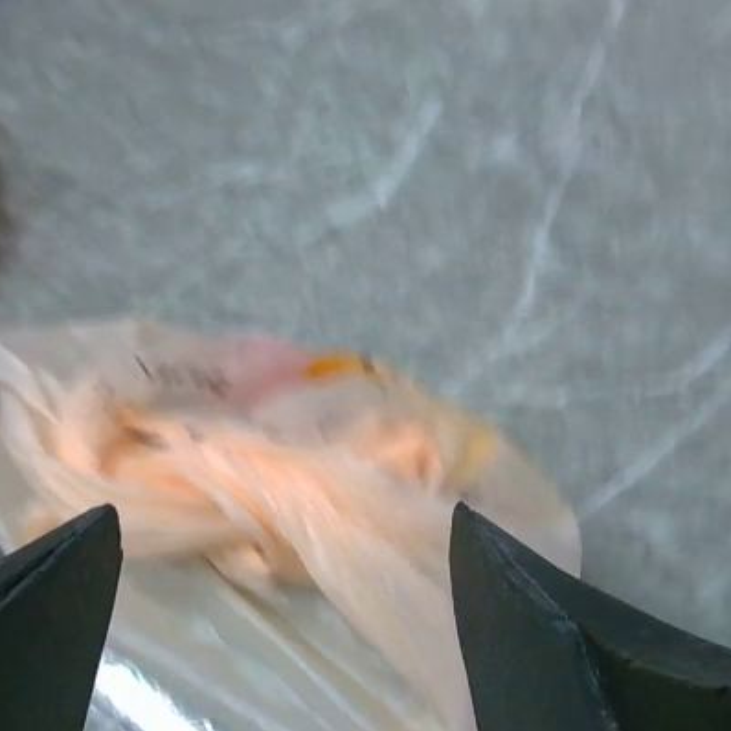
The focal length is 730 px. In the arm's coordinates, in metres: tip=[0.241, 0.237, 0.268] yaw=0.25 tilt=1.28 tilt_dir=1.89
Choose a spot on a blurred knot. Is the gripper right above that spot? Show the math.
Blurred knot: at (237, 493)
Where the gripper would land: (368, 608)
Offset right in the picture ≈ -0.045 m
Offset up in the picture ≈ 0.042 m
Picture right, in the arm's axes = (cos(yaw), sin(yaw)) = (cos(0.25), sin(0.25)) = (0.969, 0.247)
Picture up, in the arm's axes = (-sin(yaw), cos(yaw)) = (-0.247, 0.969)
Move = offset right × picture right + offset up × picture up = -0.045 × (0.969, 0.247) + 0.042 × (-0.247, 0.969) = (-0.054, 0.030) m
New position = tip + move = (0.241, 0.237) + (-0.054, 0.030) = (0.187, 0.267) m
Distance to move = √((-0.054)² + 0.030²) = 0.062 m
Lined up (within 0.02 m)? 0.062 ≥ 0.02, so no
